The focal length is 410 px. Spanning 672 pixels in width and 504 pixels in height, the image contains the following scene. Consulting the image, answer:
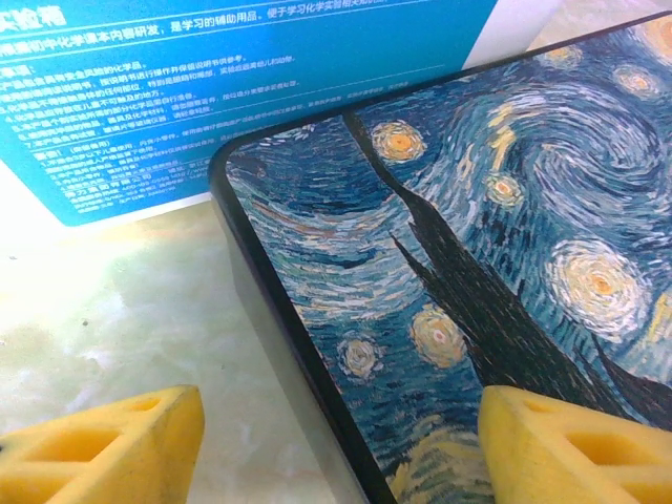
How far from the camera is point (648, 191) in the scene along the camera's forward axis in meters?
0.14

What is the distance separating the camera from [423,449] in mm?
91

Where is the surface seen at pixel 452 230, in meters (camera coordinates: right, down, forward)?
(0.033, -0.006, 0.119)

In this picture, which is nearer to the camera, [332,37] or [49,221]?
[332,37]

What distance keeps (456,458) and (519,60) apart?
14.5 cm

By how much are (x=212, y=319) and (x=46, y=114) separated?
99mm

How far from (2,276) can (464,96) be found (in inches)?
8.02

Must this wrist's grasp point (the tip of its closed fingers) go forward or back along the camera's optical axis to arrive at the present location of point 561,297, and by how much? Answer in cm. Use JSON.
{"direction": "forward", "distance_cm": 1.9}

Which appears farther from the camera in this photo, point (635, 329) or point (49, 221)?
point (49, 221)

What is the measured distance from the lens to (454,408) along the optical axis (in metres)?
0.10

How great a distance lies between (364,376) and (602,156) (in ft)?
0.38

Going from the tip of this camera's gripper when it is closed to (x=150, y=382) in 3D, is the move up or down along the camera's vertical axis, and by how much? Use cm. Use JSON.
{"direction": "down", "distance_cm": 2.4}

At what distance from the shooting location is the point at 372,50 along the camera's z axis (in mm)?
152

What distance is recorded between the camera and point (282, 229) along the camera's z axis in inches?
4.36

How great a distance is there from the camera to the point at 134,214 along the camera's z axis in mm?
183

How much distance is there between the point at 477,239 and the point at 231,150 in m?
0.08

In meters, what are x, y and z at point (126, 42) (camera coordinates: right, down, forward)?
(-0.056, -0.056, 0.109)

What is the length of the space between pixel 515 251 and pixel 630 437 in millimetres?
59

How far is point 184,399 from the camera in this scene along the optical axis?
8.4 cm

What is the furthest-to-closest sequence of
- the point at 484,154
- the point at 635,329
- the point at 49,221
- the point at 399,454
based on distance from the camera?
the point at 49,221 → the point at 484,154 → the point at 635,329 → the point at 399,454

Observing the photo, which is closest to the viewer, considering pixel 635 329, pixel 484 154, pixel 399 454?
pixel 399 454

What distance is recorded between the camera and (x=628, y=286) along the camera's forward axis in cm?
11.9

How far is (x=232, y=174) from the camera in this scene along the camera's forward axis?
11.6 centimetres

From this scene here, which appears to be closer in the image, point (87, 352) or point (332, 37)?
point (332, 37)

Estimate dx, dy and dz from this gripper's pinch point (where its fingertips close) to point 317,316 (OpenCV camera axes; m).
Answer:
(-0.006, -0.014, 0.006)

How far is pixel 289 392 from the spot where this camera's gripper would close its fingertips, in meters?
0.09

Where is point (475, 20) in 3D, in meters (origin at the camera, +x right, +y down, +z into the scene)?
(0.055, -0.091, 0.160)
